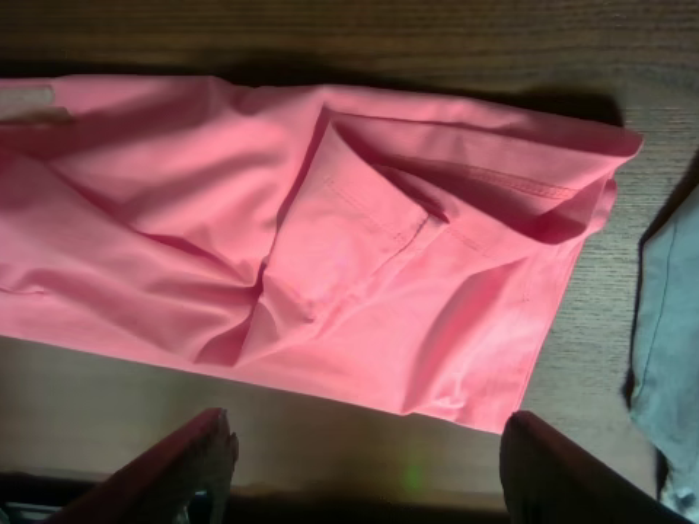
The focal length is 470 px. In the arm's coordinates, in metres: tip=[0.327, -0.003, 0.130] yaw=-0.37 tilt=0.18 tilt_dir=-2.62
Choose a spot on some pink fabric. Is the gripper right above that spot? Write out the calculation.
Pink fabric: at (309, 240)
Spot straight below the gripper: (398, 203)
Offset right in the image ≈ -0.037 m
Offset up in the image ≈ -0.023 m
Image right, in the arm's axes = (cos(yaw), sin(yaw)) = (cos(-0.37), sin(-0.37)) = (0.932, -0.362)
Image up, in the arm's axes = (-sin(yaw), cos(yaw)) = (0.362, 0.932)
Move = offset right × image right + offset up × image up = -0.037 × (0.932, -0.362) + (-0.023) × (0.362, 0.932) = (-0.043, -0.008) m
New position = tip + move = (0.327, -0.003) + (-0.043, -0.008) = (0.284, -0.011) m
Length of the move = √((-0.043)² + (-0.008)²) = 0.044 m
Lined up (within 0.02 m)? 0.044 ≥ 0.02, so no
